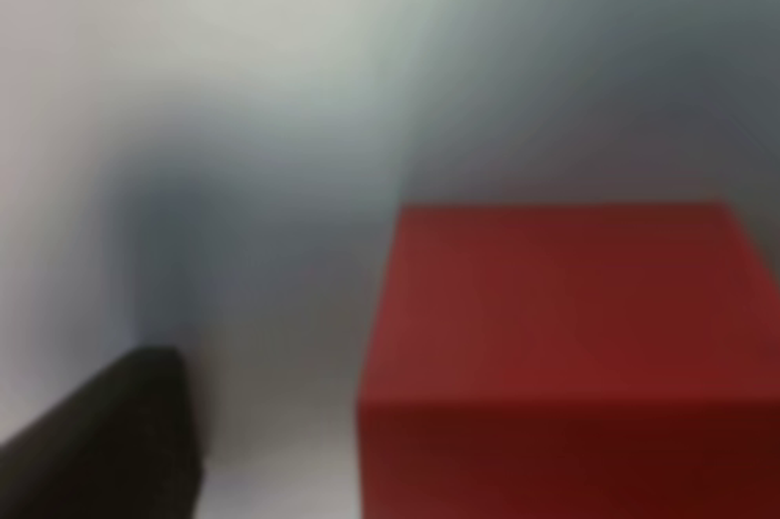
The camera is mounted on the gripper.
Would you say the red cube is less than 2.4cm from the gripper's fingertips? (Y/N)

N

